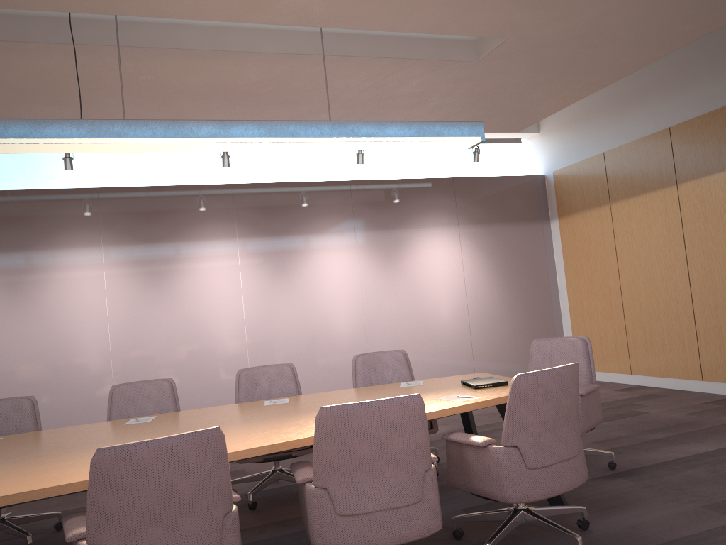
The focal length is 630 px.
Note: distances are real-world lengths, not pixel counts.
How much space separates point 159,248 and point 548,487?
5.68 meters

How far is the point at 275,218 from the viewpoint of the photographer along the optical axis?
26.2 ft

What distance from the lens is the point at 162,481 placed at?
7.51ft

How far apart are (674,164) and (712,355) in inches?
86.4

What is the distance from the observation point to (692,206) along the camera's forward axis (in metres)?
7.03

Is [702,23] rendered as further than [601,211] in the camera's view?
No

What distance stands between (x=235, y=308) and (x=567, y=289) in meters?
4.77

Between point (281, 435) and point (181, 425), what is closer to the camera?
point (281, 435)

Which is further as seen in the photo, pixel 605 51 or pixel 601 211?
pixel 601 211

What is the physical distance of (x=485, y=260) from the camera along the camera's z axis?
8.98m

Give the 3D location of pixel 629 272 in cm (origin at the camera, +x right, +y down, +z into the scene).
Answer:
(338, 0, 799)

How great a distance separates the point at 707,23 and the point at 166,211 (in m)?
5.80

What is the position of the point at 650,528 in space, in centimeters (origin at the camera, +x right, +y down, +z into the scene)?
(156, 138, 340)

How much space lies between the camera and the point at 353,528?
8.74ft

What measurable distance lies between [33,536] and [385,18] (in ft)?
13.8

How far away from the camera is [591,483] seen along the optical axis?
168 inches

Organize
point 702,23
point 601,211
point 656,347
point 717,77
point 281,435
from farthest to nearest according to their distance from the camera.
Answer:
point 601,211
point 656,347
point 717,77
point 702,23
point 281,435

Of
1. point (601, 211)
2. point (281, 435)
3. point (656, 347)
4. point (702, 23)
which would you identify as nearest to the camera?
point (281, 435)

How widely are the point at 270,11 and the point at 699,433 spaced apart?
473 centimetres

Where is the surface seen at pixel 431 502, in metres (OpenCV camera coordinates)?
(0.30, 1.02, 2.79)

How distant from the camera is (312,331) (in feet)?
26.3

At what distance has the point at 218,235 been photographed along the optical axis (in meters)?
7.73

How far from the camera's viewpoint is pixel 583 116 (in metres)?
8.57
